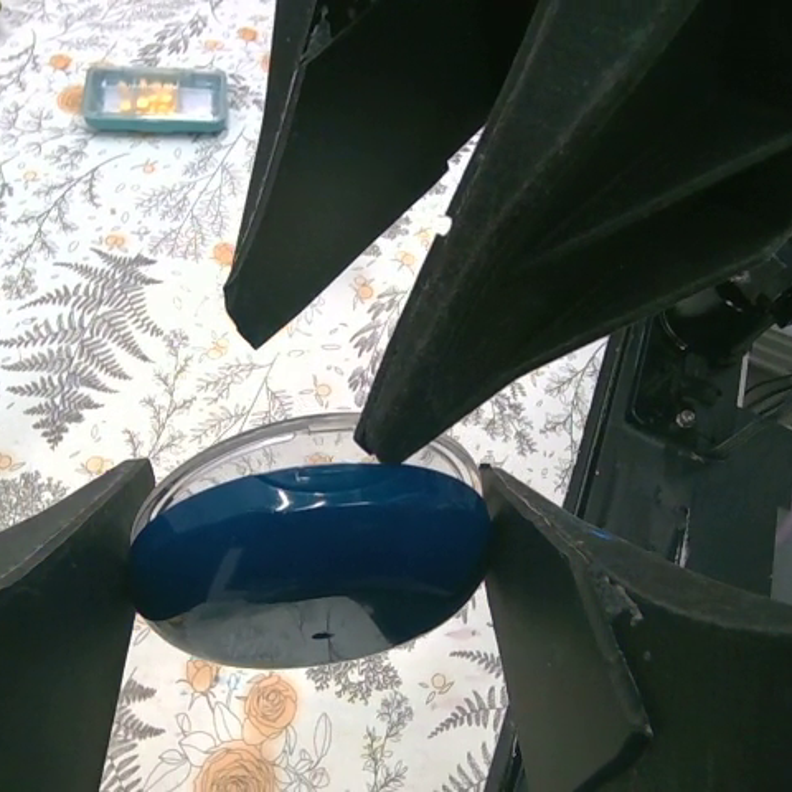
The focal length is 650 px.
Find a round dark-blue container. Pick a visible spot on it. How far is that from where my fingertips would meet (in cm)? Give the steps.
Where the fingertips would meet: pixel (316, 480), depth ~ 14.9 cm
Round dark-blue container: pixel (311, 561), depth ~ 10.5 cm
Ahead = object depth - fingertip depth = 10.5 - 14.9 = -4.4 cm
Right of the fingertips ~ 0.0 cm
Down from the fingertips ~ 0.8 cm
Distance = sqrt(ahead**2 + right**2 + down**2) = sqrt((-4.4)**2 + 0.0**2 + 0.8**2) = 4.5 cm
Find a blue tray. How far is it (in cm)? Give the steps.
Location: (154, 99)
Edge pixels: (83, 98), (226, 103)
Size in the image = sqrt((226 - 83)**2 + (103 - 98)**2) = 143 px
Physical size ~ 11.6 cm
Depth = focal length * physical size / size in the image = 650 * 11.6 / 143 = 52.7 cm
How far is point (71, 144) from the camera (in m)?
0.52
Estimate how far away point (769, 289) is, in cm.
36.1
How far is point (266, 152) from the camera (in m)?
0.12
